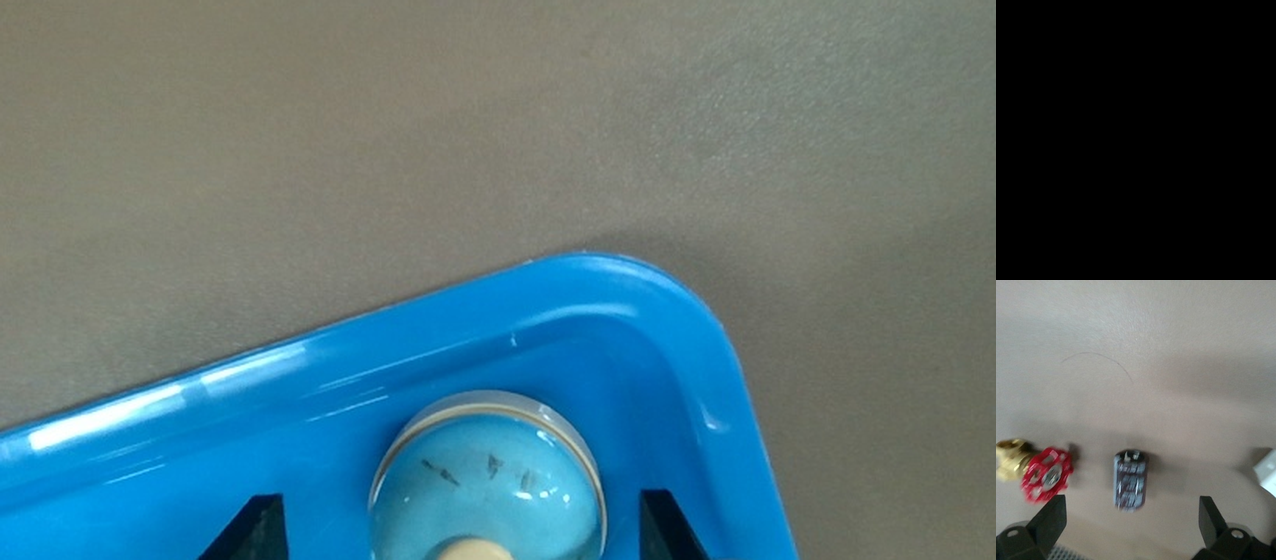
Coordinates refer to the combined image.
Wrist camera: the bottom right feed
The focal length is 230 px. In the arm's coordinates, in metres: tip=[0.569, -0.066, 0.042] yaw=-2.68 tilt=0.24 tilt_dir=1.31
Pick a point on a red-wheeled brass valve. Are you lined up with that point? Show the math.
Red-wheeled brass valve: pixel (1040, 472)
Where the gripper would land: (1138, 489)
Gap right in the image ≈ -0.079 m
Gap up in the image ≈ 0.017 m
Image right, in the arm's axes = (cos(yaw), sin(yaw)) = (cos(-2.68), sin(-2.68)) = (-0.895, -0.445)
Image up, in the arm's axes = (-sin(yaw), cos(yaw)) = (0.445, -0.895)
Move = gap right × image right + gap up × image up = -0.079 × (-0.895, -0.445) + 0.017 × (0.445, -0.895) = (0.078, 0.020) m
Goal = tip + move = (0.569, -0.066) + (0.078, 0.020) = (0.647, -0.046) m
Length of the move = √(0.078² + 0.020²) = 0.081 m
Lined up (within 0.02 m)? 0.081 ≥ 0.02, so no
